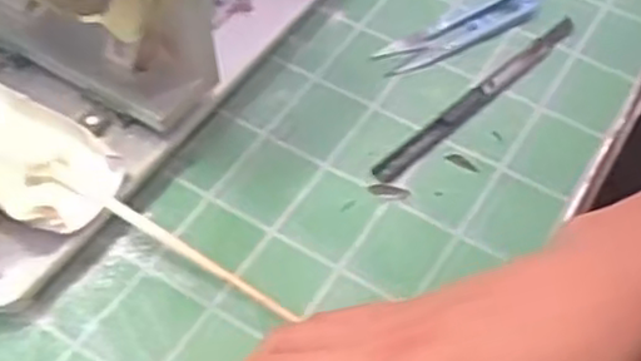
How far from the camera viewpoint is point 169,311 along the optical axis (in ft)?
1.263

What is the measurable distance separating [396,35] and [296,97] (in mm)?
73

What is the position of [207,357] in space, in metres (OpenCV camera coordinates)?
(-0.050, 0.078, 0.370)

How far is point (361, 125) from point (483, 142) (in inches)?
2.57

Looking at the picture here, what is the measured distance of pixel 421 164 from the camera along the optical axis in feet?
1.404

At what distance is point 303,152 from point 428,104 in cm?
7.5

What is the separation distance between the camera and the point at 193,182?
0.426 meters

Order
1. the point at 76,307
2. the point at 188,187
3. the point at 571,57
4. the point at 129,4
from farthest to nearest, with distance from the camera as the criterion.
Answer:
the point at 571,57, the point at 188,187, the point at 76,307, the point at 129,4

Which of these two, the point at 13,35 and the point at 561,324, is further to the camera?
the point at 13,35

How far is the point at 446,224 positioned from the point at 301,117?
0.100 meters

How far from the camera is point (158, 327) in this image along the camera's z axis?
1.242ft

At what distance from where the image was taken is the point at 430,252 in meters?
0.400

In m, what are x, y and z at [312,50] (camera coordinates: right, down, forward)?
(-0.005, -0.074, 0.477)

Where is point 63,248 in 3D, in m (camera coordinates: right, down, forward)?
(-0.115, 0.031, 0.379)

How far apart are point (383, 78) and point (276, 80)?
60 mm

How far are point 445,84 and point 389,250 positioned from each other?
4.45 inches

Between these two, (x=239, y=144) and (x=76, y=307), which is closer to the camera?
(x=76, y=307)

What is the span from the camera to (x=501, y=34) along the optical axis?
481 mm

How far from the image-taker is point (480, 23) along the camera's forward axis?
0.485 meters

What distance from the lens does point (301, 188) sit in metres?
0.423

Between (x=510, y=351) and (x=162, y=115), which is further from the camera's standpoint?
(x=162, y=115)

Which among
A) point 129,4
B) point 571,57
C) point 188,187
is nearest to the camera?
point 129,4

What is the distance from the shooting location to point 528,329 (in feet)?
0.930
